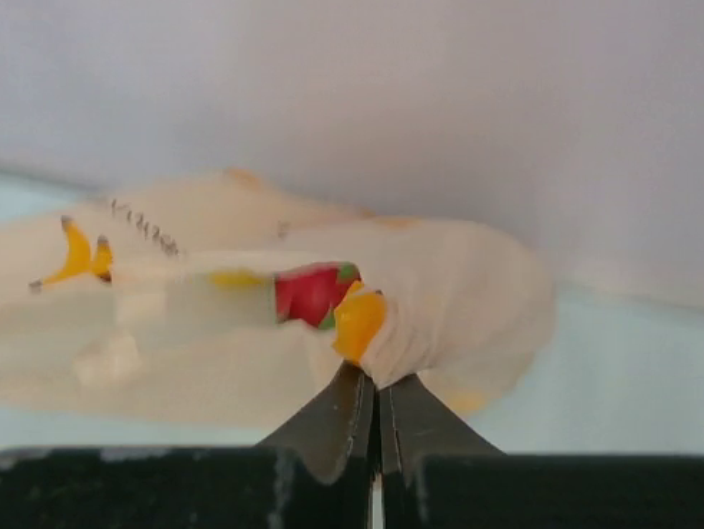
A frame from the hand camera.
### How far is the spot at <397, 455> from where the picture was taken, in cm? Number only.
7.6

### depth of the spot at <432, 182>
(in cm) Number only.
51.5

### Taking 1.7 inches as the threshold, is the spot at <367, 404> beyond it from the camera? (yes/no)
Yes

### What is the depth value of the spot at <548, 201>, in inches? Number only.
19.0

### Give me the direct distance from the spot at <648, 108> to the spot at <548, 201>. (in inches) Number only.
4.8

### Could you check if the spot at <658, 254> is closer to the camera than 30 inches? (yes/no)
Yes

